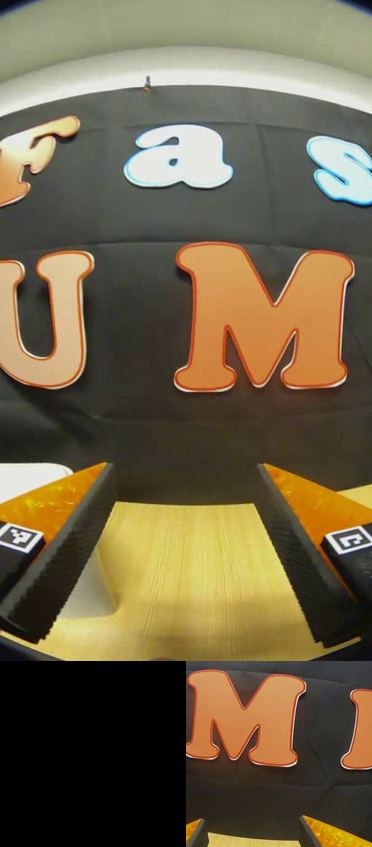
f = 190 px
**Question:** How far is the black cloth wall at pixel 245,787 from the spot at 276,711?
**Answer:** 28.1 centimetres.

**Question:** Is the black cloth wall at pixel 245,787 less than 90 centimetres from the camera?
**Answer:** Yep.

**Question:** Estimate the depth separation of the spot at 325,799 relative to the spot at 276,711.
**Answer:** 9.6 centimetres.

